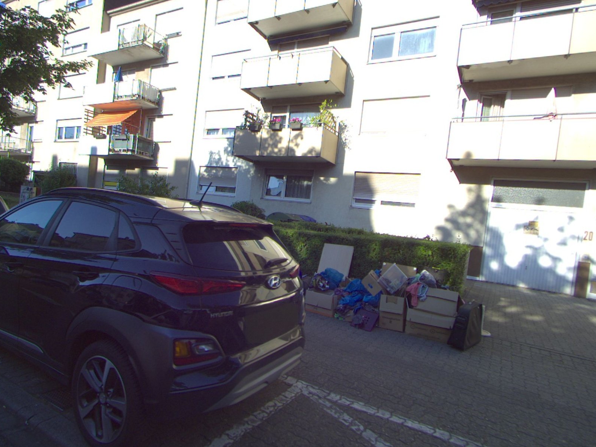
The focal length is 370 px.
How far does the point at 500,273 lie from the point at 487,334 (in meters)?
7.35

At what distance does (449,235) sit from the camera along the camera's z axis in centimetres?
1287

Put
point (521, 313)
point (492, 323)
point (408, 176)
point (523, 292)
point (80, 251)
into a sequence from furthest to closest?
point (408, 176) > point (523, 292) > point (521, 313) > point (492, 323) > point (80, 251)

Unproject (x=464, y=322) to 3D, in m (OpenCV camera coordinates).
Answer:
(2.15, 1.24, 4.86)

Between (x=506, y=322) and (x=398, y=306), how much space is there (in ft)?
8.91

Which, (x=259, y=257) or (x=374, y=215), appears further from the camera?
(x=374, y=215)

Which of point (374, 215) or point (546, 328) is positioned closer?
point (546, 328)

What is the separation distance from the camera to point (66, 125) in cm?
2363

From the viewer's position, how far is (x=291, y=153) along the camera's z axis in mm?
14187

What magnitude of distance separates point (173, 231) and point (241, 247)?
0.47 meters

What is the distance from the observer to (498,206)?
1232cm

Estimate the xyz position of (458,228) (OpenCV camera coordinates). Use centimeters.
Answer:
(540, 18, 1277)

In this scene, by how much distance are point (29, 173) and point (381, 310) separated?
2710 cm

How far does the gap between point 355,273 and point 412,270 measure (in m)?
1.02

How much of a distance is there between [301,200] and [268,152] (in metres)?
2.47

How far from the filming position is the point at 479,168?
41.2 feet

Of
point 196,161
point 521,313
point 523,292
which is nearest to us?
point 521,313

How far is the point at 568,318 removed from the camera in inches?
306

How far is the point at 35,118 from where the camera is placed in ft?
83.1

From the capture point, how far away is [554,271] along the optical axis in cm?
1158

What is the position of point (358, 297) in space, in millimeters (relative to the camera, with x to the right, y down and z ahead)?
(959, 1152, 5960)

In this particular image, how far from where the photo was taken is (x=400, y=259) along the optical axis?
20.6 ft
